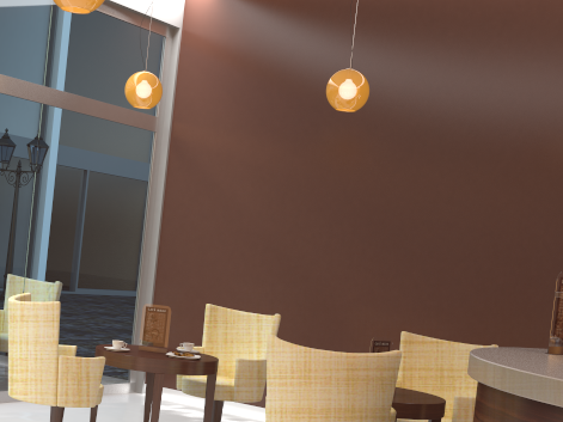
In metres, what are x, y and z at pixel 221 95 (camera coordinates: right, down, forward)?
(-0.56, -1.06, 9.88)

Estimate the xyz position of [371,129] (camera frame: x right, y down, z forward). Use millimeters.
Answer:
(740, -671, 9015)

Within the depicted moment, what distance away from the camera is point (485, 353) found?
16.1 feet

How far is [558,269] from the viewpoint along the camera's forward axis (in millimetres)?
7809

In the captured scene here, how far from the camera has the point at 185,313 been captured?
9858mm

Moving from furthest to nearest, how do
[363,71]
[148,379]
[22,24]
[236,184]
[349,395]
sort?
[236,184]
[363,71]
[22,24]
[148,379]
[349,395]

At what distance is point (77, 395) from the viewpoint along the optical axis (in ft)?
21.7

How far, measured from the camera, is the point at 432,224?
858 cm

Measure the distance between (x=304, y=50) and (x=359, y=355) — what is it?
4521 mm

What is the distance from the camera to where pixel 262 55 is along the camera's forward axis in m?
9.69

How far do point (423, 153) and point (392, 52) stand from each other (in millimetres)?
919

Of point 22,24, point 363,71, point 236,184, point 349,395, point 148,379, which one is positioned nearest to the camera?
point 349,395

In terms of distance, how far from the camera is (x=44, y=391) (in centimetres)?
656

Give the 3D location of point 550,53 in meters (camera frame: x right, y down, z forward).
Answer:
(1.96, -1.15, 8.08)

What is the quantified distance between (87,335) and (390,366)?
14.8 feet

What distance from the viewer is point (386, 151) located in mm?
8906

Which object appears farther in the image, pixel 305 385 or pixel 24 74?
pixel 24 74

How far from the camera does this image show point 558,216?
25.8 ft

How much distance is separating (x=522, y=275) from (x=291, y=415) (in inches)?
120

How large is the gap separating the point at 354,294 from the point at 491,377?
456cm

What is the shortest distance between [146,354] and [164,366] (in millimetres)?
266

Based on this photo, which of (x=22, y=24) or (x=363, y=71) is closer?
(x=22, y=24)
